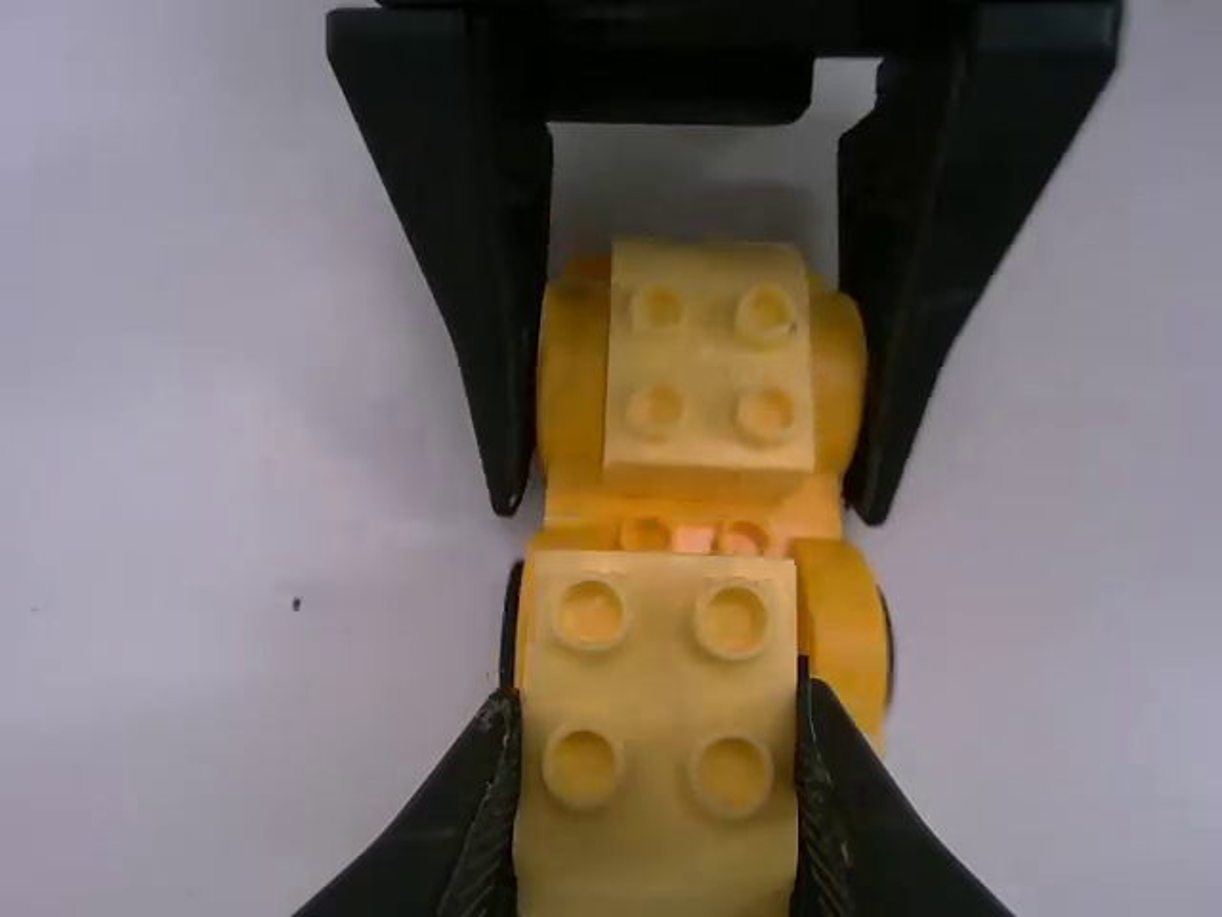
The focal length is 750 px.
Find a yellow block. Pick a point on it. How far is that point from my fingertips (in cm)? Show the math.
Where the fingertips would meet: at (631, 736), depth ≈ 9.5 cm
Yellow block: at (711, 392), depth ≈ 11.3 cm
Ahead = object depth - fingertip depth = 11.3 - 9.5 = 1.8 cm
Right of the fingertips ≈ 1.2 cm
Down from the fingertips ≈ -4.6 cm
Distance = sqrt(ahead^2 + right^2 + down^2) = sqrt(1.8^2 + 1.2^2 + (-4.6)^2) = 5.1 cm
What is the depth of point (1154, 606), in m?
0.147
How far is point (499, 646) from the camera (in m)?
0.139
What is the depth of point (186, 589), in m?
0.140
